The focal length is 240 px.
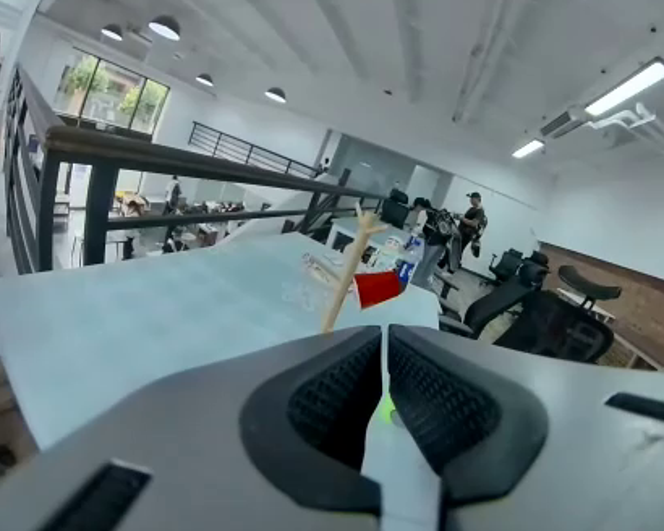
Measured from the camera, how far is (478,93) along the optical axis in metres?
3.233

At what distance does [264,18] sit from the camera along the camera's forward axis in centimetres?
330.5

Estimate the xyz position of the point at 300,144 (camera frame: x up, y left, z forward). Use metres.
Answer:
(2.942, 0.875, 5.639)

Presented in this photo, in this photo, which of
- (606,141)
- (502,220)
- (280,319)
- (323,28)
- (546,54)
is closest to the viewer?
(280,319)

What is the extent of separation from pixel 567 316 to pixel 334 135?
5.880 metres

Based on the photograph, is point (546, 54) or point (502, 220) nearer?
point (546, 54)

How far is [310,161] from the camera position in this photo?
5.651 meters

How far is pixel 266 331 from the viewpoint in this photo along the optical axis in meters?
0.578

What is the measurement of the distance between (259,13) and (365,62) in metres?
2.483

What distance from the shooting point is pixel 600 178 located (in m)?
2.714

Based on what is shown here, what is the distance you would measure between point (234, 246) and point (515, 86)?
15.490 feet

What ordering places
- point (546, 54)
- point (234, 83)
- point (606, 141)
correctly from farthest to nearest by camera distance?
point (234, 83), point (606, 141), point (546, 54)

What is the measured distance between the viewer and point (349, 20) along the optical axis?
296.2 centimetres

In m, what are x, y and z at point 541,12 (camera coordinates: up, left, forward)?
(2.651, -2.182, 1.087)

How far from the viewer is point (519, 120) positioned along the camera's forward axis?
11.406ft

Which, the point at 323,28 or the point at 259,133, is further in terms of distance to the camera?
the point at 259,133

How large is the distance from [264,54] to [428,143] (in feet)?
16.138

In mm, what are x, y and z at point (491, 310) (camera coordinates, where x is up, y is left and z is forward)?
(-361, -1083, 1507)

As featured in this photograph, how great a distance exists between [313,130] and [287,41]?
2.205m

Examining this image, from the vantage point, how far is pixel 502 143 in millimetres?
4423

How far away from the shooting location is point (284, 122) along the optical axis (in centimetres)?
562.7

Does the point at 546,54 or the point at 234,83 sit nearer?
the point at 546,54

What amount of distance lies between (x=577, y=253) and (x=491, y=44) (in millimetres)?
4046
